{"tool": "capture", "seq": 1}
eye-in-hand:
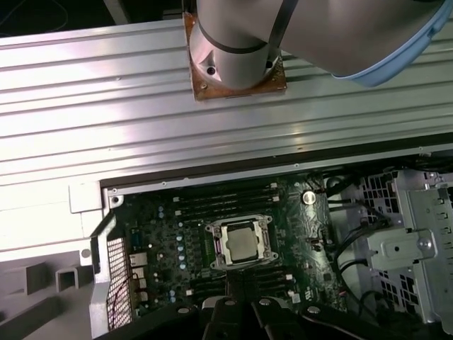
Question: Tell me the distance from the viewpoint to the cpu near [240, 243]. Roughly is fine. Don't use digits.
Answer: four hundred seventeen millimetres

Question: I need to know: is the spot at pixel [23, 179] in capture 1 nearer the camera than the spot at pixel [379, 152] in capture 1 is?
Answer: no

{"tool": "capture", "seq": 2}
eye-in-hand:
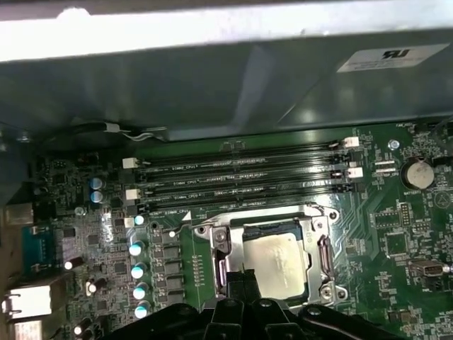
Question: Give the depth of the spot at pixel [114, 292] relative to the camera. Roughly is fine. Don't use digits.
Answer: one hundred ninety-one millimetres

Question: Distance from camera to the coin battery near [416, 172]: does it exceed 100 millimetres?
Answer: yes

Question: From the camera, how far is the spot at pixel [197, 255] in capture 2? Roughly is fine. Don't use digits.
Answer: one hundred ninety-five millimetres

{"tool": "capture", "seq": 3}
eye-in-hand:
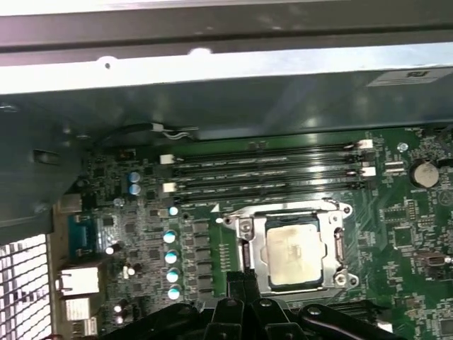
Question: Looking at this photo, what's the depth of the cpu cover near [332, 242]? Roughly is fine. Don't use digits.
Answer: two hundred thirteen millimetres

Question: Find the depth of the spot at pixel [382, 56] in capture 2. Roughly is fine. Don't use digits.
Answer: ninety-two millimetres

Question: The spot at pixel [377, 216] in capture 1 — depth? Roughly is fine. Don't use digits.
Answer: four hundred nineteen millimetres

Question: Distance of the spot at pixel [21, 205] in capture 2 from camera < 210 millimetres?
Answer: yes

